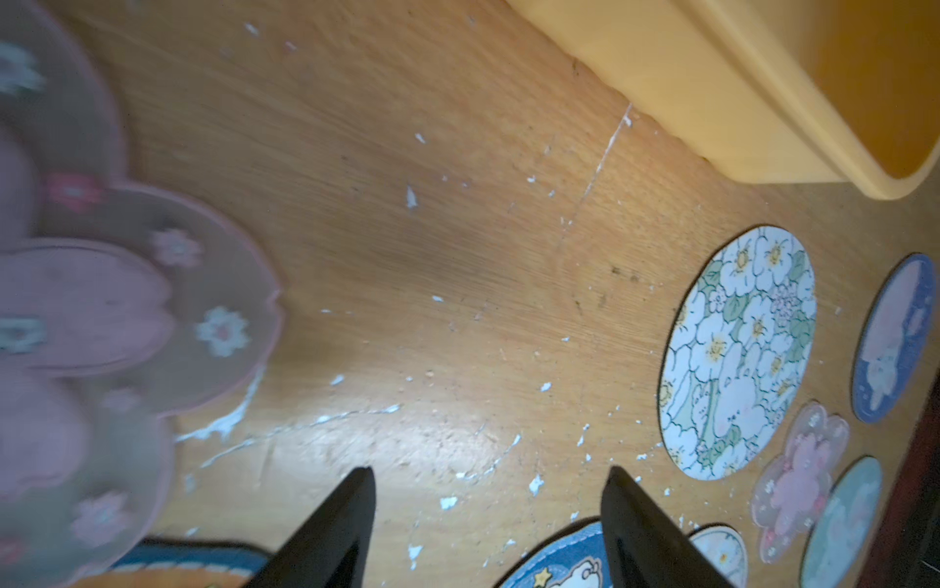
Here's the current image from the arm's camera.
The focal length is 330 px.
In the eye-in-hand camera, how far vertically is the pink blossom coaster @ (791, 491) from the gripper's approach line? A rough figure will do.

down: 22 cm

Looking at the image, how far left or right of the fingertips is the pink blossom coaster @ (791, 491)? A rough figure will do.

right: 31 cm

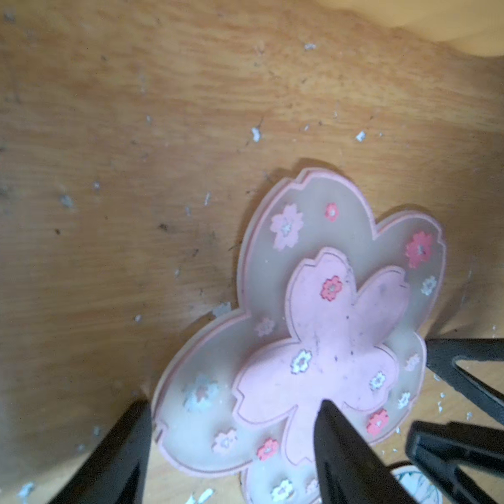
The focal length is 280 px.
Looking at the image, how far left or right of the fingertips is the pink blossom coaster @ (339, 279)? A rough figure will do.

right: 5 cm

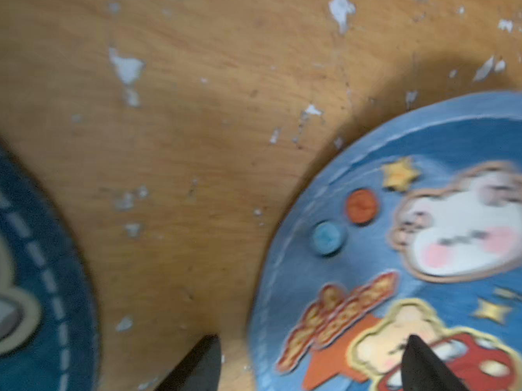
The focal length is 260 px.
Looking at the image, how far left or right of the fingertips is the blue cartoon coaster @ (487, 255)? A rough figure will do.

right: 8 cm

